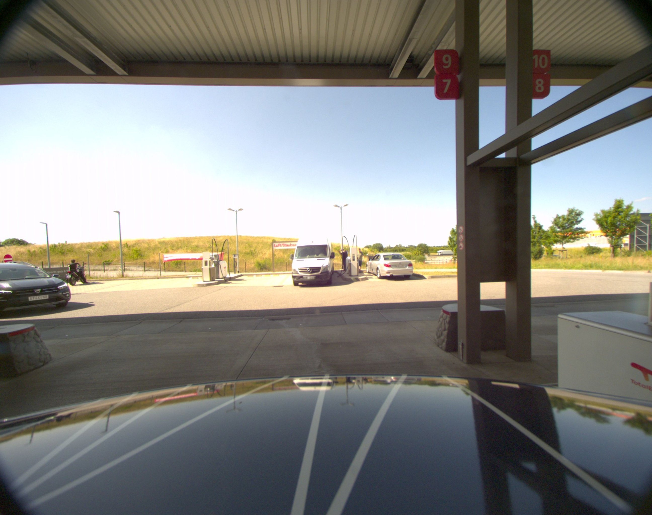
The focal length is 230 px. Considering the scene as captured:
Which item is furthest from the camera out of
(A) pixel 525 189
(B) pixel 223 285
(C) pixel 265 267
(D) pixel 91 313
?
(C) pixel 265 267

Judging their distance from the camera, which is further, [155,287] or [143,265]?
[143,265]

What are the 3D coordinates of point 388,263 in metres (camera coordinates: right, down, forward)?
(3.24, 0.21, 12.21)

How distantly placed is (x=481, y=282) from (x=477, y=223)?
0.75 metres

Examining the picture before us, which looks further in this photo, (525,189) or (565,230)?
(565,230)

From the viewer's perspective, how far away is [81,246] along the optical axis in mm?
43033

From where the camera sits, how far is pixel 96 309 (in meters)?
8.09

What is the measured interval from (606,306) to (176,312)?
40.8 feet

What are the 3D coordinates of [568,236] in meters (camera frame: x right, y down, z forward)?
(27.05, -2.67, 25.66)

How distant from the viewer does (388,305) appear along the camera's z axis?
7.10 meters

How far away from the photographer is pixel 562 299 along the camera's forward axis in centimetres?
726

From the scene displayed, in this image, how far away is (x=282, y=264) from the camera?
128ft

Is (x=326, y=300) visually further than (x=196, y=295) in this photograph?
No

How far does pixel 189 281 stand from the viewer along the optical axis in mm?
15628

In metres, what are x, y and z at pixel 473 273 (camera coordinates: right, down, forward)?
(1.84, 0.17, 2.88)

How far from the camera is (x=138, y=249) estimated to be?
40.3m

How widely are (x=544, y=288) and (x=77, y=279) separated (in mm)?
25616

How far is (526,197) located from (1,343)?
288 inches

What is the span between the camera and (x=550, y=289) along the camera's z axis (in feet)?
29.4

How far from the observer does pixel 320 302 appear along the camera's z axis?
7.89 metres

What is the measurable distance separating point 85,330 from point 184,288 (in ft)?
22.7

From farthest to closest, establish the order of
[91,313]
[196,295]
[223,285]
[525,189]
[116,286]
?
[116,286] → [223,285] → [196,295] → [91,313] → [525,189]

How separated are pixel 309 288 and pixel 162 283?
33.8 ft
